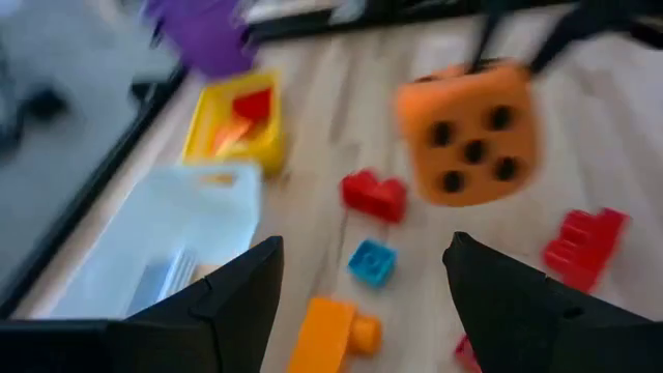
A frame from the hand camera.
* **fingers-to-orange block near 332,337 vertical offset, tool frame (centimeters; use signs: + is down):** +13.2
* **forward gap from fingertips along the gripper's axis to the orange block near 332,337 (centimeters):** 9.9
* **the orange block near 332,337 side-to-side offset relative to the gripper (centimeters; positive means left):** +1.2
